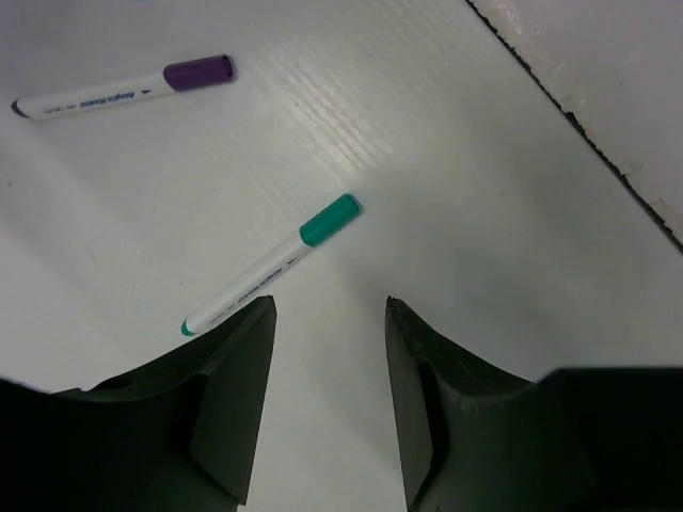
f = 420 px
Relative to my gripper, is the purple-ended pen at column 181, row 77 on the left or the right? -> left
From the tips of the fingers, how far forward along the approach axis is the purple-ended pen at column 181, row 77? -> 11.5 cm
